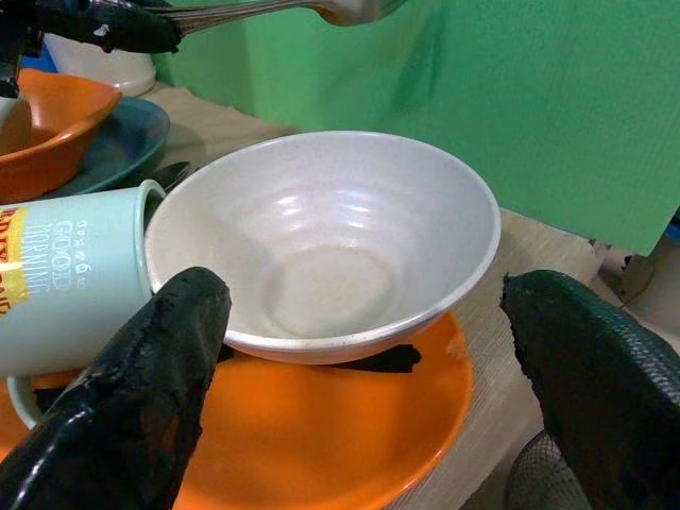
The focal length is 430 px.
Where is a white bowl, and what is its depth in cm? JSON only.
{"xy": [320, 250], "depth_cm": 23.5}
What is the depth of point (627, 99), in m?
0.221
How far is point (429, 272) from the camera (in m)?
0.198
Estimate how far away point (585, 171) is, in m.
0.253
